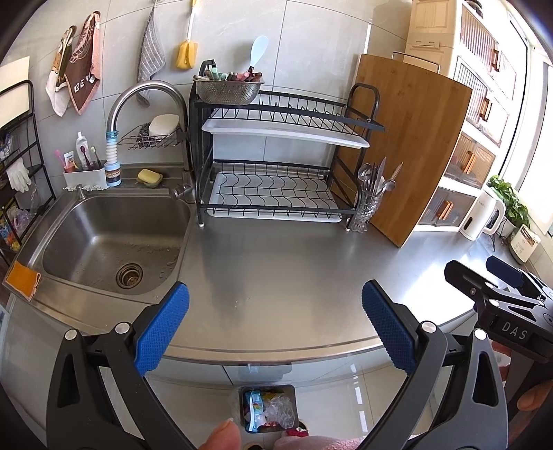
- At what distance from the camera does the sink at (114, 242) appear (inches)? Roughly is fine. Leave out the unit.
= 26
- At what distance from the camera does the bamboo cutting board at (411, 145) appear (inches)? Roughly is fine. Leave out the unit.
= 17
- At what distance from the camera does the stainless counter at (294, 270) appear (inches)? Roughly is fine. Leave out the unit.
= 18
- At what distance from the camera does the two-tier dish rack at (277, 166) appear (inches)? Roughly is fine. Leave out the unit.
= 27
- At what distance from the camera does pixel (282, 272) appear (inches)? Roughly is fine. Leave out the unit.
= 17
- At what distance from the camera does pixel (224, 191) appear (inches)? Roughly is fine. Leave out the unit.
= 23
